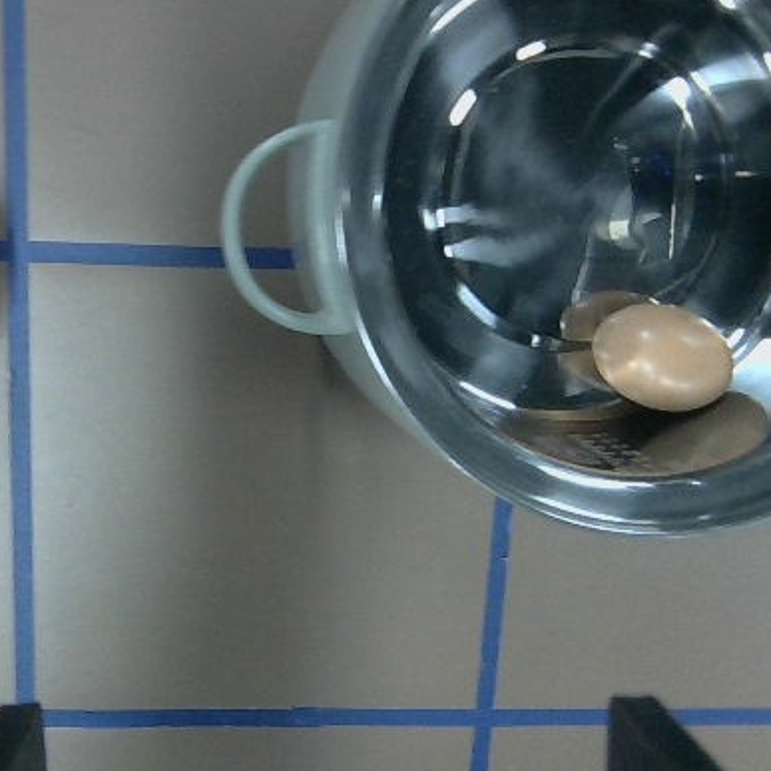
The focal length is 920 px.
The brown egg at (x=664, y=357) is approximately 0.056 metres in width.
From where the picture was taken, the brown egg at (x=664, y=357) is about 0.374 metres away.
